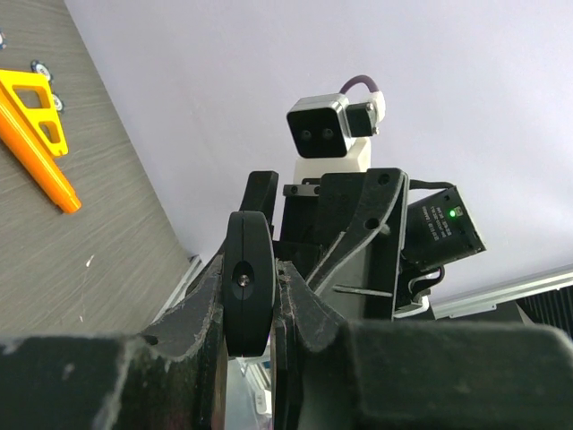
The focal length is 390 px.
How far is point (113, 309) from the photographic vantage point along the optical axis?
570 mm

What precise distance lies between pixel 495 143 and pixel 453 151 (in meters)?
0.080

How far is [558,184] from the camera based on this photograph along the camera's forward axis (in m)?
0.806

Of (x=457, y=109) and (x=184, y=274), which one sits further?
(x=184, y=274)

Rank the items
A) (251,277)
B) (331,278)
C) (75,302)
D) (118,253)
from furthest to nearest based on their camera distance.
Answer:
(118,253), (75,302), (331,278), (251,277)

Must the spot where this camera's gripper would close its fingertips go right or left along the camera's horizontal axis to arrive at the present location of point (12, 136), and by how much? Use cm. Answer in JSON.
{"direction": "left", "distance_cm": 32.6}

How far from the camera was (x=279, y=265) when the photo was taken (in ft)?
0.418

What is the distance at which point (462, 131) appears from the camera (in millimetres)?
782

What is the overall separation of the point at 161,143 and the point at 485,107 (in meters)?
0.655

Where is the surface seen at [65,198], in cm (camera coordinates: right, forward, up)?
(-30.4, 51.2, 2.3)

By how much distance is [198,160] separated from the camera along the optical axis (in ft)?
2.699

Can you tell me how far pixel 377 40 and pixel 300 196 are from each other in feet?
1.855

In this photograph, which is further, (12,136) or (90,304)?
(90,304)

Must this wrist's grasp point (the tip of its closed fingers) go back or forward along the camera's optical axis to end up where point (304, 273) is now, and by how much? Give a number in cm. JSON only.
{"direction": "forward", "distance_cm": 11.1}

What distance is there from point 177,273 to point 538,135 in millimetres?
770

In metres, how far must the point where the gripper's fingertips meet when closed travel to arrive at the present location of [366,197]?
0.112

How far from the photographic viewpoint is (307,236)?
0.283 meters

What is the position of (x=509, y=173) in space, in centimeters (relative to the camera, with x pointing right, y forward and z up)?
(44.9, 80.4, 8.4)

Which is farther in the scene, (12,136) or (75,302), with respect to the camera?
(75,302)

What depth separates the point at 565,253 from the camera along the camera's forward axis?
85.0 cm

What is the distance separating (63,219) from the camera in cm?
52.7

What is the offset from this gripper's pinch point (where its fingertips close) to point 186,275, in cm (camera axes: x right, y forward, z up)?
(-20.5, 68.0, -11.3)

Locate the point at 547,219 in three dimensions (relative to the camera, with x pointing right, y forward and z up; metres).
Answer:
(0.539, 0.829, -0.008)

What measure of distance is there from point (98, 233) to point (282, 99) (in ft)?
1.414

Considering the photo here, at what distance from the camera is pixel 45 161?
19.15 inches

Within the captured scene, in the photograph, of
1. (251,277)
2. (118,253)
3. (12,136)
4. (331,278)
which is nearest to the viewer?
(251,277)

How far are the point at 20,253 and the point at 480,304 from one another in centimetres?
90.0
